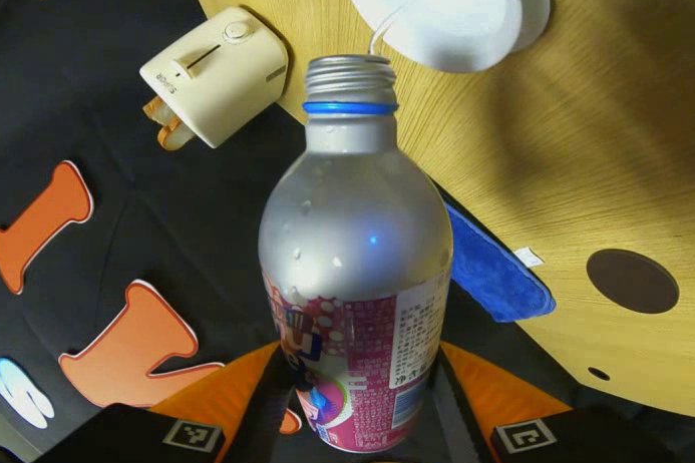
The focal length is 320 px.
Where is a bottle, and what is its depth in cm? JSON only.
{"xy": [353, 235], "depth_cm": 8.5}
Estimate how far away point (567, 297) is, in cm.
38.5
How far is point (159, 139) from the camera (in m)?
0.469
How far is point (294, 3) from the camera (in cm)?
31.8
